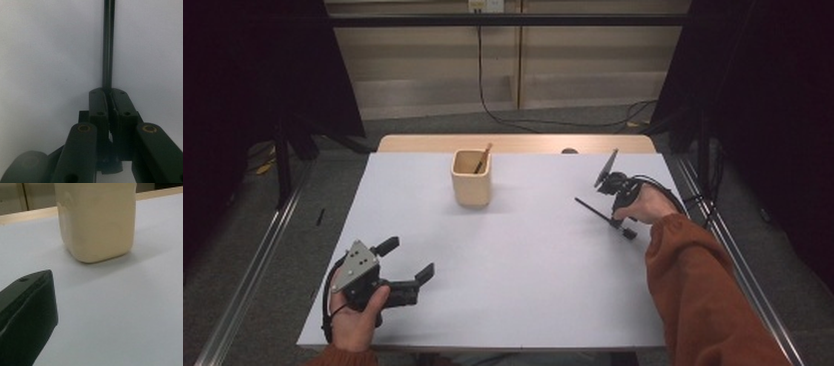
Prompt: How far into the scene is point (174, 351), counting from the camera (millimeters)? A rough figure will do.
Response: 199 millimetres

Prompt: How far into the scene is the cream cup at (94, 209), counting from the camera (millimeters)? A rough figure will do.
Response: 270 millimetres

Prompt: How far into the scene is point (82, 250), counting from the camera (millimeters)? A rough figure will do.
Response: 302 millimetres

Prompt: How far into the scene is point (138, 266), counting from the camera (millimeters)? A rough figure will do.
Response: 308 millimetres

